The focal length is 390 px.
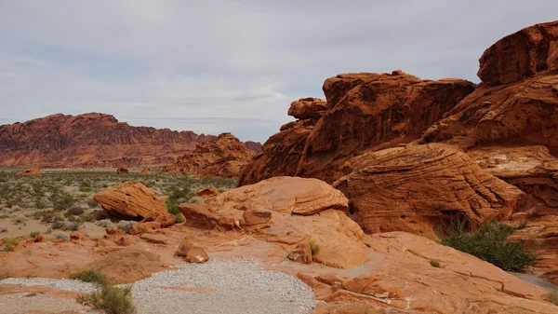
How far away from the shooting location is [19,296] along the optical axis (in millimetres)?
6176

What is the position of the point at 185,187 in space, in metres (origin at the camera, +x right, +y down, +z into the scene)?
(-8.09, 2.66, 34.09)

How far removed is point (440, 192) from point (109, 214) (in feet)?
48.0

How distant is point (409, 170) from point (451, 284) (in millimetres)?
8375

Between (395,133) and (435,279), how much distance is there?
20341 millimetres

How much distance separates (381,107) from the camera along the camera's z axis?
28.3 metres

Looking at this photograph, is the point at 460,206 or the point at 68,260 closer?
the point at 68,260

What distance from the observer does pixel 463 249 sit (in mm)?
13281

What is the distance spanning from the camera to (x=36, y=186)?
30188mm

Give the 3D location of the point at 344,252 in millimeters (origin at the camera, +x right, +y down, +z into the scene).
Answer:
(1673, 2444, 10047)

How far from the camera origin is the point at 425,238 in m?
13.9

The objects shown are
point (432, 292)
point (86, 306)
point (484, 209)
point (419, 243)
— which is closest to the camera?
point (86, 306)

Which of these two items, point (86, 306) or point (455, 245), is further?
point (455, 245)

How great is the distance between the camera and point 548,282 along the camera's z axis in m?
11.0

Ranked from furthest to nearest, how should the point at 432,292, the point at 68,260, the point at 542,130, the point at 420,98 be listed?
the point at 420,98, the point at 542,130, the point at 68,260, the point at 432,292

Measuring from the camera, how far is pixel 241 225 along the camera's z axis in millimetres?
11672

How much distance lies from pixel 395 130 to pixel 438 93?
4025 millimetres

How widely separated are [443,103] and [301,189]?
18.2 m

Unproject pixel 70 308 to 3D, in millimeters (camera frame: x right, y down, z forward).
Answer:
(-3052, 2216, 5758)

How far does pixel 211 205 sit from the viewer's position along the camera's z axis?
13.8 m

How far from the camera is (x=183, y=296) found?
6.68m

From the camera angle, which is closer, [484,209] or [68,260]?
[68,260]

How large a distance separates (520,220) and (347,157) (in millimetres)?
14696
